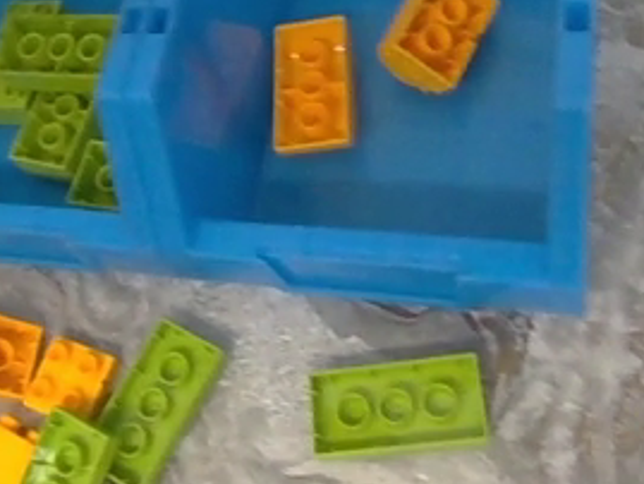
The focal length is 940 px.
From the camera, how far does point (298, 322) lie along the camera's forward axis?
39.1 centimetres

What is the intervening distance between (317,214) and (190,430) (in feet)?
0.34

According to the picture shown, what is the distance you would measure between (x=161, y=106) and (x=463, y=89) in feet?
0.48

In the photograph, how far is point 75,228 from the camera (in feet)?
1.20

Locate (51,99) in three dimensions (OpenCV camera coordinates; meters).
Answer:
(-0.131, -0.069, 0.439)

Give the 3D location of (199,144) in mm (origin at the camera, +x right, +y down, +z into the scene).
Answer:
(-48, -38, 363)

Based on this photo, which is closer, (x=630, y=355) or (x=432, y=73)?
(x=630, y=355)

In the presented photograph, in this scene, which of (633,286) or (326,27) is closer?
(633,286)

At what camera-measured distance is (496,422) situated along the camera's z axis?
1.177 ft

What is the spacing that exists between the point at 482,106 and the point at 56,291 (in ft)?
0.68

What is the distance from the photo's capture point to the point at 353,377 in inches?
14.42

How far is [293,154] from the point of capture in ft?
1.36

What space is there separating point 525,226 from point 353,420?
0.10m

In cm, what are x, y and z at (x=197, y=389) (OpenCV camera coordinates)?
(-5.0, 5.7, 37.5)

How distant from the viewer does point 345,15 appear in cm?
43.8

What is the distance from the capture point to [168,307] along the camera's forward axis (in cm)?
40.6

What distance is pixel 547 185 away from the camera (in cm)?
38.5

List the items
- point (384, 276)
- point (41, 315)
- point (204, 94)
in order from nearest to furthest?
point (384, 276) < point (204, 94) < point (41, 315)

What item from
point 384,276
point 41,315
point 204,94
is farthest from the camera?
point 41,315

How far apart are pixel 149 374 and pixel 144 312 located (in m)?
0.03

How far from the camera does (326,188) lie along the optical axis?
0.41 meters

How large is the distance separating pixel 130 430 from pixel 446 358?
128mm

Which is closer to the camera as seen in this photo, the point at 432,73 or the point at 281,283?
the point at 281,283
